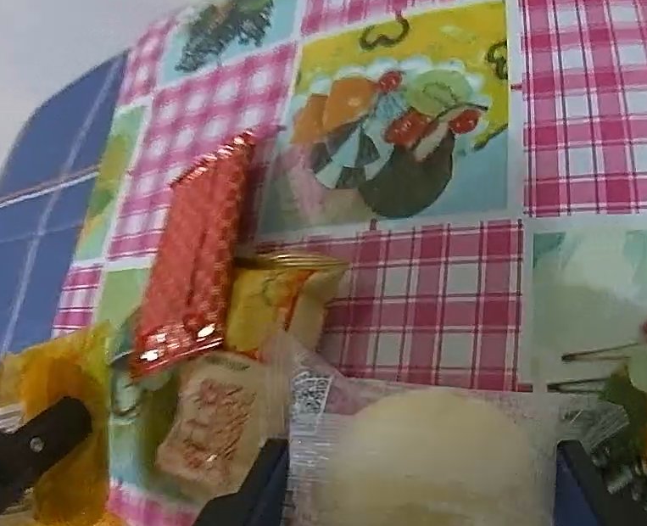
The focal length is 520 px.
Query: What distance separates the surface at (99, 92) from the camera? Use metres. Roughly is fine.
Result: The surface at (99, 92) sits about 0.45 m away.
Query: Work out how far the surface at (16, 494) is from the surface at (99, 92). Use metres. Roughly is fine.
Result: The distance is about 0.42 m.
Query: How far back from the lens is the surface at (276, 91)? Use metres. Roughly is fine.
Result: Close to 0.27 m.
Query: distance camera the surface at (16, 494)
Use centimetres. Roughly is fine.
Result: 12 cm or so.
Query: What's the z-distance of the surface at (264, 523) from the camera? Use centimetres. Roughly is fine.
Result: Somewhere near 9 cm.
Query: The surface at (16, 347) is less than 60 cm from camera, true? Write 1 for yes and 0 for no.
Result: 1
